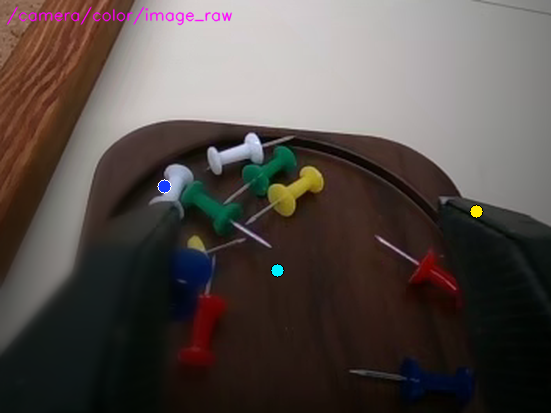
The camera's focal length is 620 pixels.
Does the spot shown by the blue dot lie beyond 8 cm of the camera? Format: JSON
{"value": true}
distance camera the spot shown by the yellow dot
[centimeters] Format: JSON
{"value_cm": 9.3}
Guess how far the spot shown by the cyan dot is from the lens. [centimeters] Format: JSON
{"value_cm": 14.6}
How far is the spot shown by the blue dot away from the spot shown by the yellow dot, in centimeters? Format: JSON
{"value_cm": 8.2}
